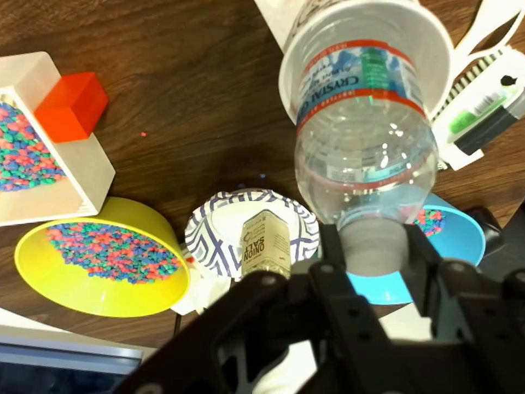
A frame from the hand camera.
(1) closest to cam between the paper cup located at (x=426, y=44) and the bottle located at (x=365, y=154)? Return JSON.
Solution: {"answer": "bottle"}
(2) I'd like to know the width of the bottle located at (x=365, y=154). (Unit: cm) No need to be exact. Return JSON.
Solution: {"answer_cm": 6}
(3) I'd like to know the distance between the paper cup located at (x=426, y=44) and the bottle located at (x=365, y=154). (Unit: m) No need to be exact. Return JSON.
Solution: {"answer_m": 0.08}
